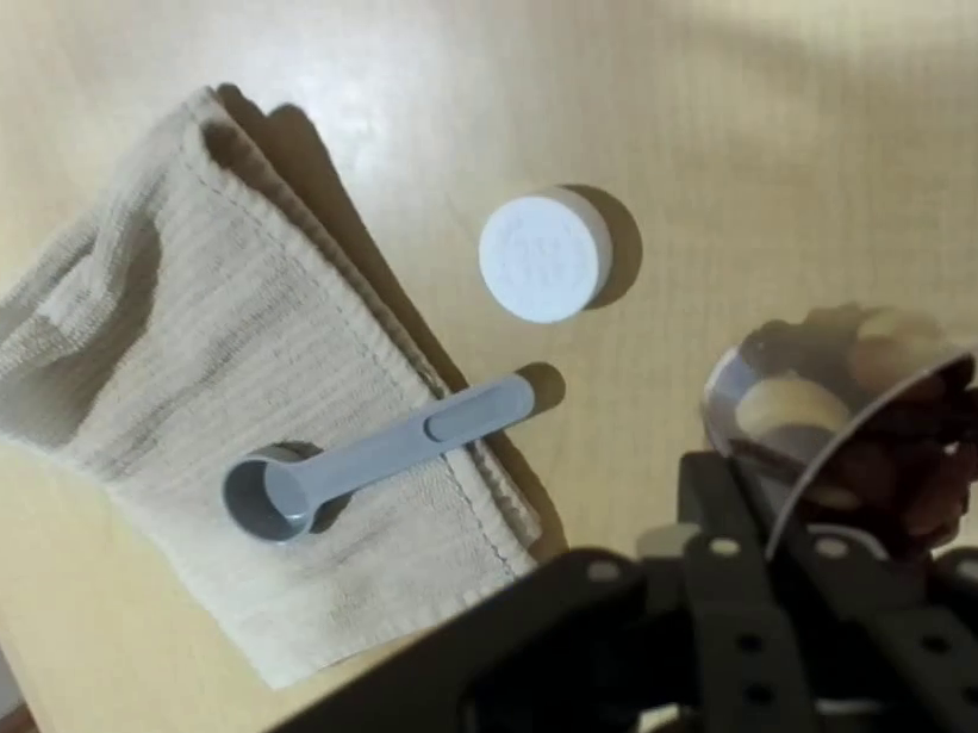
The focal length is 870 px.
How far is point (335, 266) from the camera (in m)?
0.326
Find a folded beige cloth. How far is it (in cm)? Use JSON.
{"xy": [166, 334], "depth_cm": 35.9}
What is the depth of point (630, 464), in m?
0.339
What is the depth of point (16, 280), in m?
0.358
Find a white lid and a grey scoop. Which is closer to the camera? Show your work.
White lid: pixel (544, 259), depth ~ 29.4 cm
Grey scoop: pixel (380, 451), depth ~ 34.3 cm
Depths: 29.4 < 34.3
Answer: white lid
